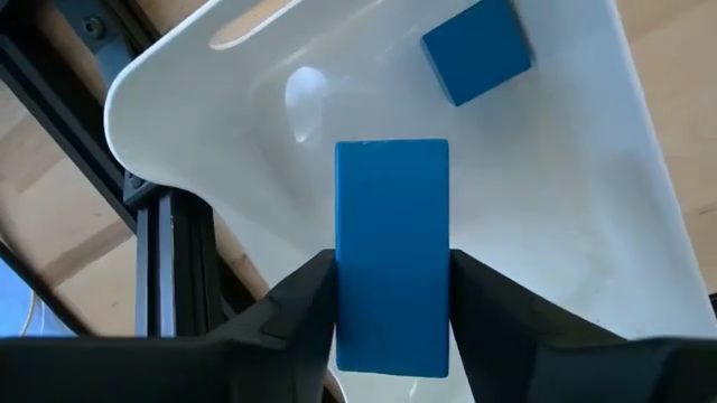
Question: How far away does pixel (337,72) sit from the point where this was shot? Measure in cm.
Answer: 17.0 centimetres.

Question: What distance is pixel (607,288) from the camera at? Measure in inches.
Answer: 7.7 inches.

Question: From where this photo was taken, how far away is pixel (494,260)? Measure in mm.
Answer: 194 millimetres.

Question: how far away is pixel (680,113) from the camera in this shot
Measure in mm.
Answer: 161 millimetres.

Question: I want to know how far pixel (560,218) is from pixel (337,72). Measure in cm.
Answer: 13.4 centimetres.

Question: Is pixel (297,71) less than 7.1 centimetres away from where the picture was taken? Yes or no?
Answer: No.

